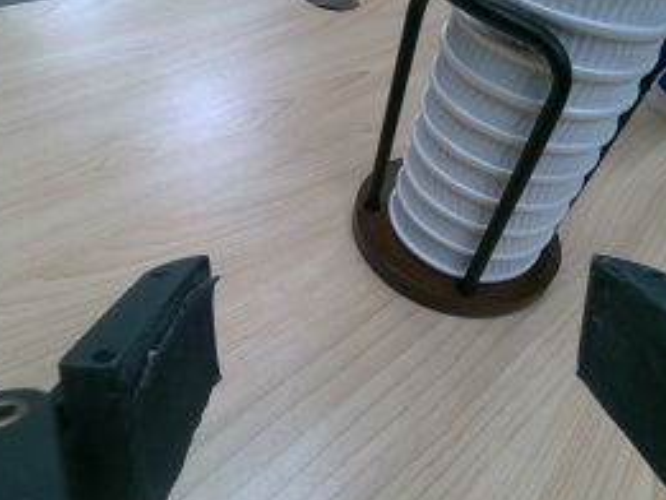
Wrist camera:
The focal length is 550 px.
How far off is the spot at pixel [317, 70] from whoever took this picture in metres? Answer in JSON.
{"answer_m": 0.383}

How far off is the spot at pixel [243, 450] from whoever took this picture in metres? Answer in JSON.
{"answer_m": 0.192}

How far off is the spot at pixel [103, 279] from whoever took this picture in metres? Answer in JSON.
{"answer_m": 0.233}

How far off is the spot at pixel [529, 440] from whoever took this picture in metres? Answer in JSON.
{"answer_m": 0.213}

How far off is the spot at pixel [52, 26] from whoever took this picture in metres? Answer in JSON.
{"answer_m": 0.367}

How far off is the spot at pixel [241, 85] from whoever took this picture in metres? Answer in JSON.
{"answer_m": 0.353}

